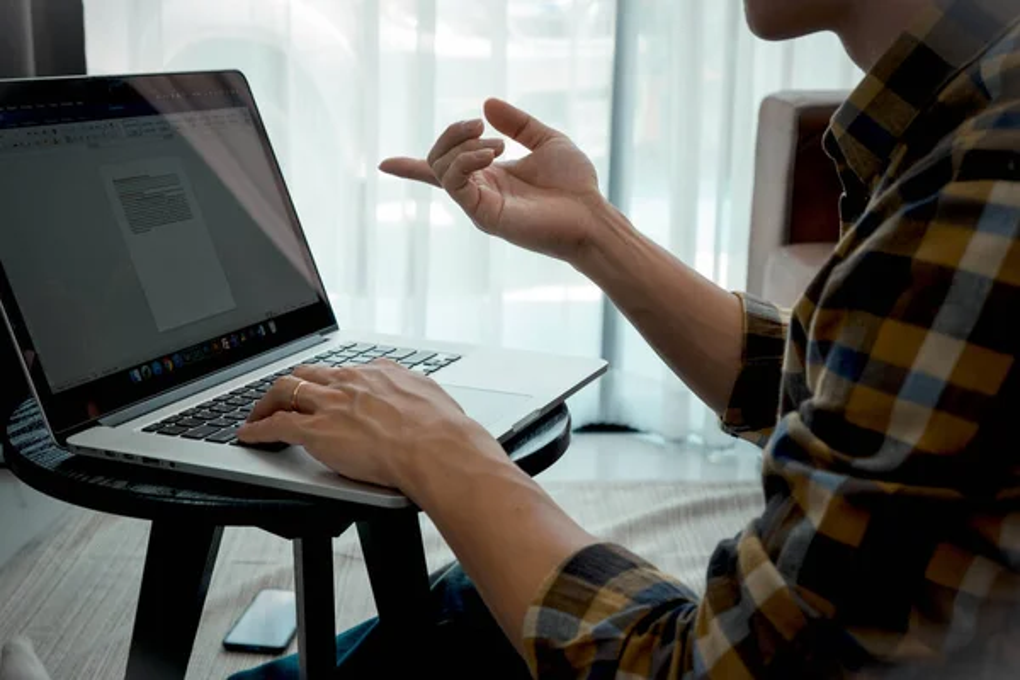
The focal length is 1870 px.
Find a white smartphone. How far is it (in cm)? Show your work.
Location: (266, 624)
Opposite edges: (230, 650), (294, 599)
Size in the image = √((294 - 230)² + (650 - 599)²) = 82 px
True size ≈ 10.0 cm
Distance = focal length · true size / size in the image = 1870 · 10.0 / 82 = 228.0 cm
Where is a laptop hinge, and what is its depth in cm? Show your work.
Location: (209, 381)
Opposite edges: (101, 424), (325, 335)
Size in the image = √((325 - 101)² + (424 - 335)²) = 241 px
True size ≈ 19.6 cm
Distance = focal length · true size / size in the image = 1870 · 19.6 / 241 = 152.1 cm
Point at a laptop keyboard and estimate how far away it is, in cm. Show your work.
Location: (243, 400)
Opposite edges: (141, 430), (458, 356)
Size in the image = √((458 - 141)² + (430 - 356)²) = 326 px
True size ≈ 26.5 cm
Distance = focal length · true size / size in the image = 1870 · 26.5 / 326 = 152.0 cm
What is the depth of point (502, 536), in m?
1.280
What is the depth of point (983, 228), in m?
1.102
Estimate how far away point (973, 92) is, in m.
1.147
